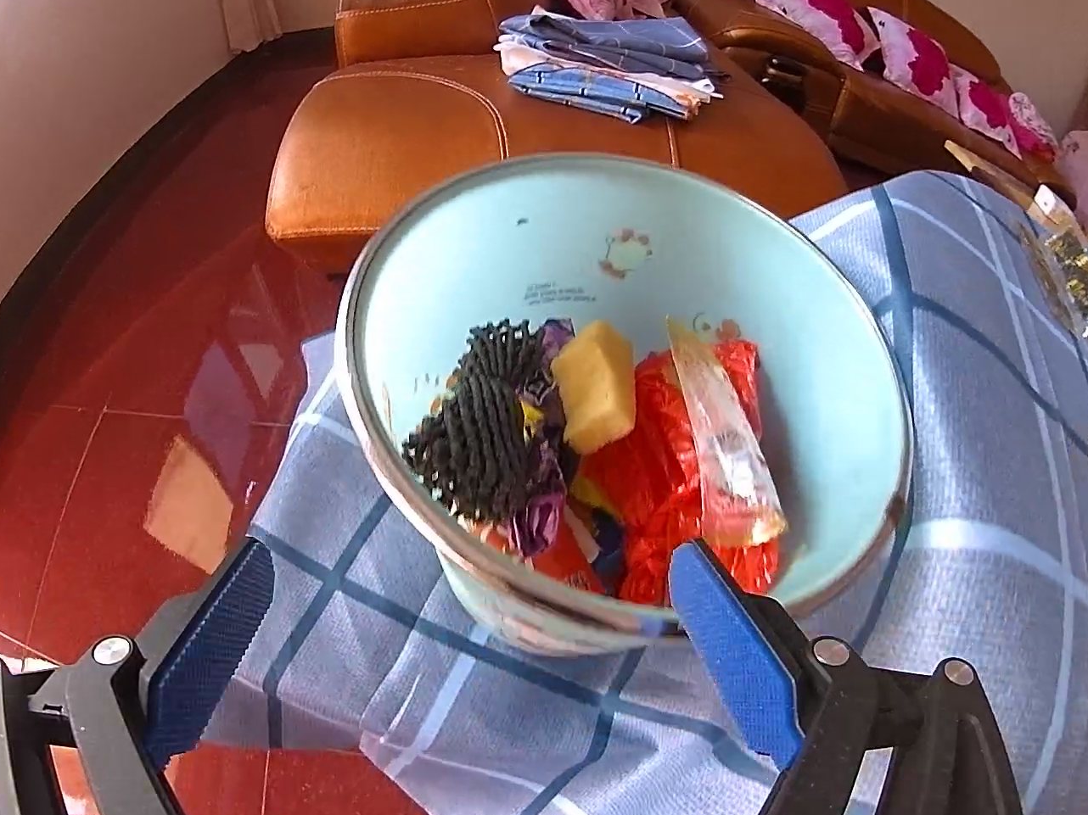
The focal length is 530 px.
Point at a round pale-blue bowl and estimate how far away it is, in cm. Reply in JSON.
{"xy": [631, 243], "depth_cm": 26.4}
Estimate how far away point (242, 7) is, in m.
1.634
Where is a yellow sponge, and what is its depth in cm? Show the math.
Pixel: (594, 370)
Edge pixels: (559, 394), (633, 379)
Size in the image = √((633 − 559)² + (394 − 379)²) = 76 px
Real size ≈ 3.4 cm
Distance = focal length × real size ÷ size in the image = 530 × 3.4 ÷ 76 = 23.7 cm
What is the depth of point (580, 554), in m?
0.235
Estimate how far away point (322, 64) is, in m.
1.916
